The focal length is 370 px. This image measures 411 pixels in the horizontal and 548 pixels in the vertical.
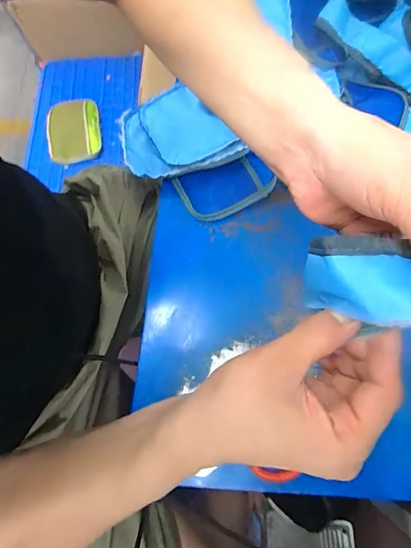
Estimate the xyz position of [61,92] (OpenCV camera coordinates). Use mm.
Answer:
(-397, -514, 1032)

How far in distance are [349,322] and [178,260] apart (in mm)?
349

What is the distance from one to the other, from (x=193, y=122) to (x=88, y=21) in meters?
0.706

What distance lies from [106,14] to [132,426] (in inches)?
41.86

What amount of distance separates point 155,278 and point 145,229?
80mm

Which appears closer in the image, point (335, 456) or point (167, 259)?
point (335, 456)

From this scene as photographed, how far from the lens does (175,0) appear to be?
23.8 centimetres

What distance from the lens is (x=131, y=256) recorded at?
562 mm

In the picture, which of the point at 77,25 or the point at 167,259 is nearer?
the point at 167,259

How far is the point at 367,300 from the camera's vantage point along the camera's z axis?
20.1cm

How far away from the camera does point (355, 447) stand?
194 millimetres

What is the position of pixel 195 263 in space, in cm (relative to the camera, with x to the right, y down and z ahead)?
(-1.1, -1.9, 53.0)

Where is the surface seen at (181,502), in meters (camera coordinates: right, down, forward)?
(-0.030, 0.316, 0.550)

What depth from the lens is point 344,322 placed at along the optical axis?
214 millimetres

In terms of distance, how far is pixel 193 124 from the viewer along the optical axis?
525 millimetres

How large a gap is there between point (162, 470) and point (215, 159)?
1.297 feet

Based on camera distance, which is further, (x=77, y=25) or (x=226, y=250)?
(x=77, y=25)

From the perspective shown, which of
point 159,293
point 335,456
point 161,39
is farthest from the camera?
point 159,293

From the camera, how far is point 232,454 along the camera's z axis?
21.7cm

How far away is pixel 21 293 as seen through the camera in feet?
1.592

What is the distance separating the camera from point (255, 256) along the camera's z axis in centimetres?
50.4

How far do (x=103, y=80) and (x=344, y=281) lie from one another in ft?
3.435

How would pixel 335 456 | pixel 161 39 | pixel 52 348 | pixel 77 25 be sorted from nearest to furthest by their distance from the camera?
pixel 335 456 → pixel 161 39 → pixel 52 348 → pixel 77 25
